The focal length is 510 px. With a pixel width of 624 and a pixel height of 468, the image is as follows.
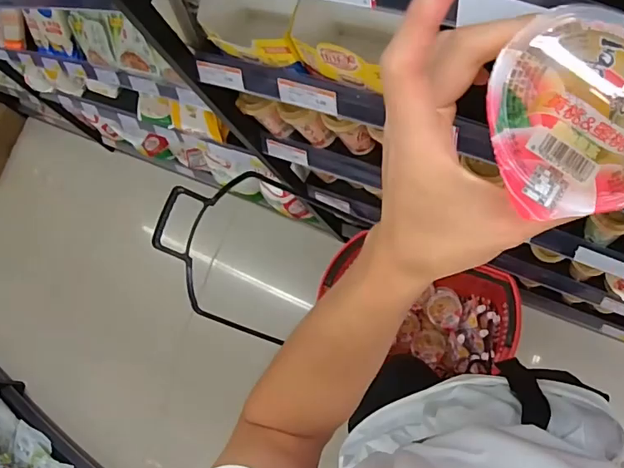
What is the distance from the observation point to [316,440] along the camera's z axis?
36.5cm

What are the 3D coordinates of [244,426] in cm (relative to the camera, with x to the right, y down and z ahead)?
(-6.1, 14.9, 38.7)

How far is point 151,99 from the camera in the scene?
3.850ft

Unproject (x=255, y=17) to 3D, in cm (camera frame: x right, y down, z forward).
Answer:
(-10.2, -31.7, 71.5)

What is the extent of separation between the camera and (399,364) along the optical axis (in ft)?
3.131

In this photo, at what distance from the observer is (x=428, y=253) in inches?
9.37

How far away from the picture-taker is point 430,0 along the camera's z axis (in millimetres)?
164

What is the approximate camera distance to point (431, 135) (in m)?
0.198

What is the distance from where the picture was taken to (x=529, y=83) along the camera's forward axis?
0.187 meters

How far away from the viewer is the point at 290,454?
1.143 ft

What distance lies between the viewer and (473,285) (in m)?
1.265
